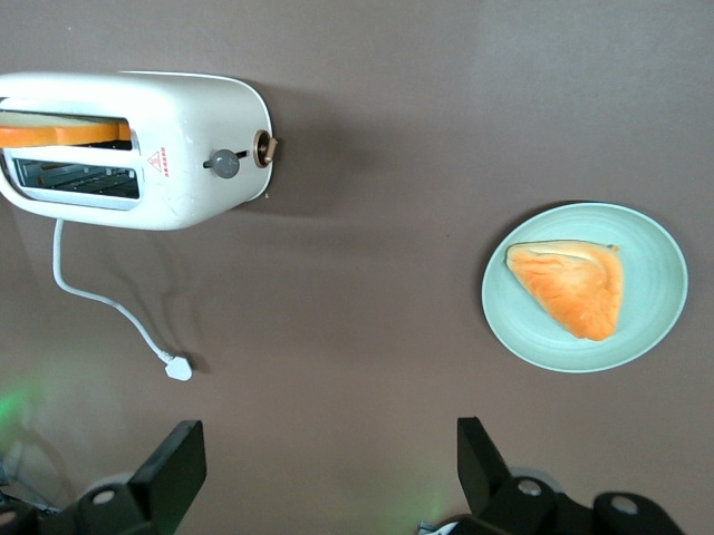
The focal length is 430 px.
From the viewpoint of this photo, the green plate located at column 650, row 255 is 44cm away.
Relative to the jaws, the side-to-side position of the green plate is 30cm right.
Seen from the wrist camera, the green plate sits off the gripper axis vertically, at 3cm up.
